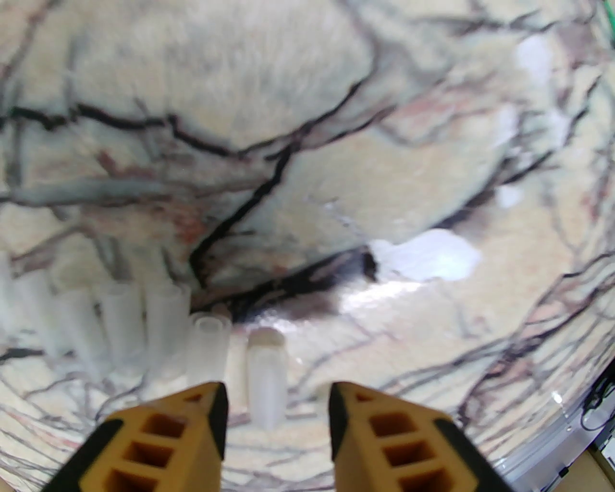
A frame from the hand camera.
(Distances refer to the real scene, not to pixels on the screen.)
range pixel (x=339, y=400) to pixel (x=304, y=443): 0.086m
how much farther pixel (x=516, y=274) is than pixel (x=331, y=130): 0.021m
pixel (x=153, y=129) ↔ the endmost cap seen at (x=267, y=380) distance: 0.104m
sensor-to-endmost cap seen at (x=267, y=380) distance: 0.122m
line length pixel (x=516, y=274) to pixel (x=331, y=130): 0.112m
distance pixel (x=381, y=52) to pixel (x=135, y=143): 0.088m
